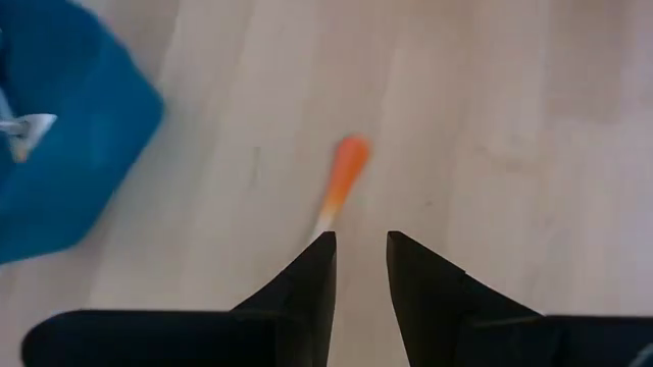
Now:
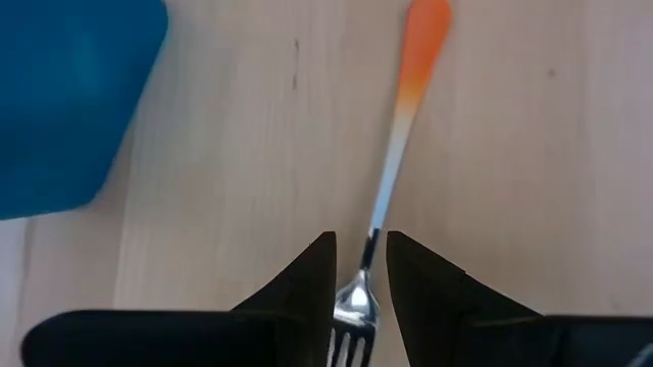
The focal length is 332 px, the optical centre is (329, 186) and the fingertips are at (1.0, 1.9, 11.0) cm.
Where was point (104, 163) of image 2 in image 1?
[92, 215]
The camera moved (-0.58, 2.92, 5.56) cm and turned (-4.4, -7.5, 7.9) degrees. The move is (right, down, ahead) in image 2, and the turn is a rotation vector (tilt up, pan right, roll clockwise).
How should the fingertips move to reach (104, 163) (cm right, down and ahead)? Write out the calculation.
Same point in image 1: (92, 215)
Lens distortion: small
With the camera's turn undone = (92, 215) rotated by (4.4, 7.5, -7.9) degrees = (157, 215)
Parallax in x = 157 − 104 = 53 px
Pixels from centre = 157 − 329 = -172 px
Depth = (focal length × move right − pixels from centre × move ahead) ÷ parallax = (332 × (-0.58) − (-172) × 5.56) ÷ 53 = (-192.56 − (-956.32)) ÷ 53 = 763.76 ÷ 53 = 14.4 cm
Right of the camera = (x − centre x) × depth ÷ focal length = (104 − 329) × 14.4 ÷ 332 = -9.8 cm
Down from the camera = (y − centre y) × depth ÷ focal length = (163 − 186) × 14.4 ÷ 332 = -1.0 cm
From the fingertips = (right, down, depth) − fingertips = (-9.8, -1.0, 14.4) − (1.0, 1.9, 11.0) = (-10.8, -2.9, 3.4) cm
If I closed now, would that point be between the fingertips? no
